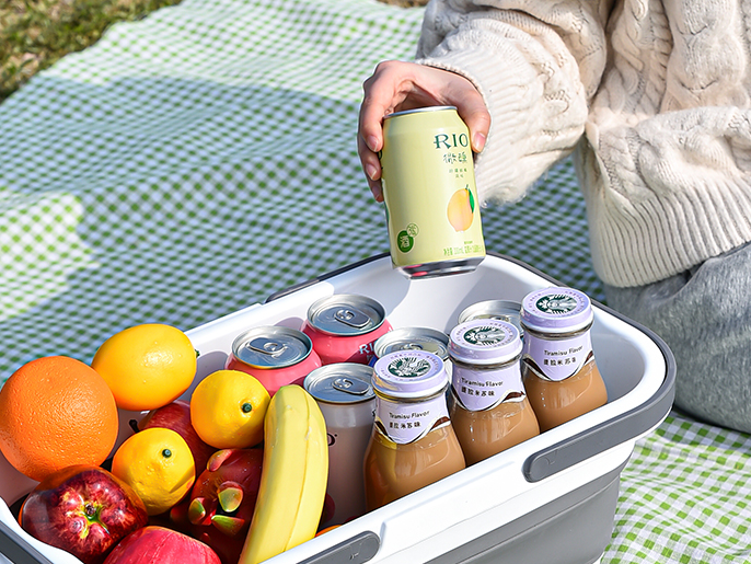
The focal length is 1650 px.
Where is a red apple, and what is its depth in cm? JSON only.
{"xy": [82, 511], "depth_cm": 105.8}
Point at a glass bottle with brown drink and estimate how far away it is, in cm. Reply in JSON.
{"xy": [408, 428], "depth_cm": 106.5}
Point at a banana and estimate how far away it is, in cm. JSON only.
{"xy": [289, 476], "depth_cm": 104.7}
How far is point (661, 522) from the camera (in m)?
1.347
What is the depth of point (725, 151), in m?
1.373
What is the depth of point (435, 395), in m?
1.058
